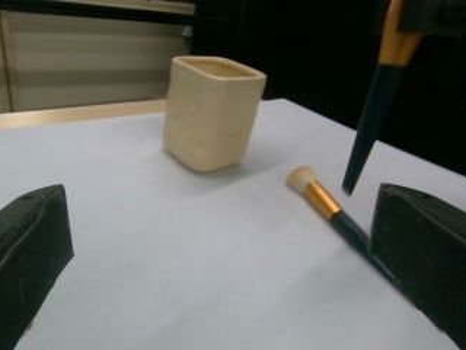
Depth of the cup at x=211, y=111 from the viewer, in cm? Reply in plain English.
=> In camera coordinates, the cup at x=211, y=111 has a depth of 30.7 cm.
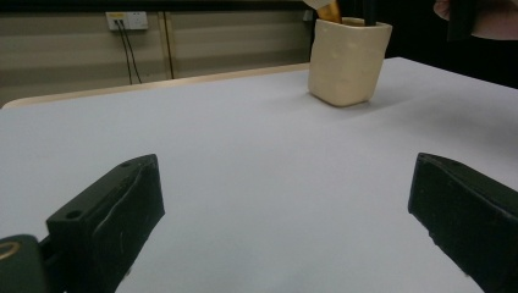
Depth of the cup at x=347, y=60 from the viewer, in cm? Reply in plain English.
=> In camera coordinates, the cup at x=347, y=60 has a depth of 34.0 cm.
